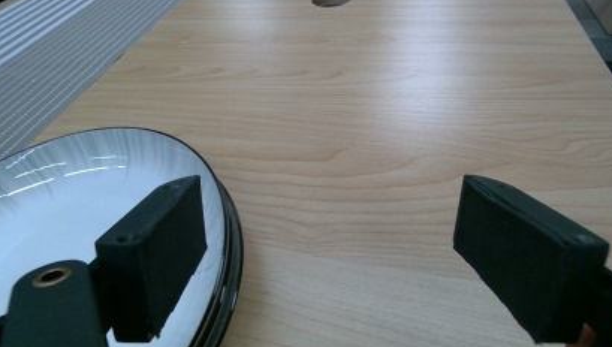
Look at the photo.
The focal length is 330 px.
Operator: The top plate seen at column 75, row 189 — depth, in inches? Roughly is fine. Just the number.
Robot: 8
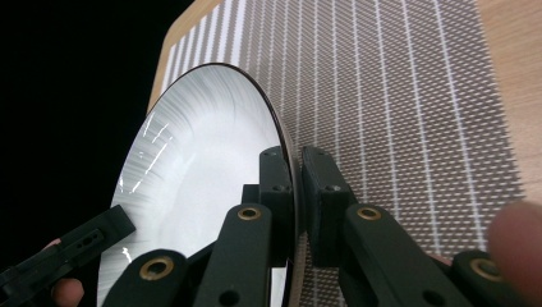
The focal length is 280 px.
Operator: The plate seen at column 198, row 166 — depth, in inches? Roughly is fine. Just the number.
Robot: 8
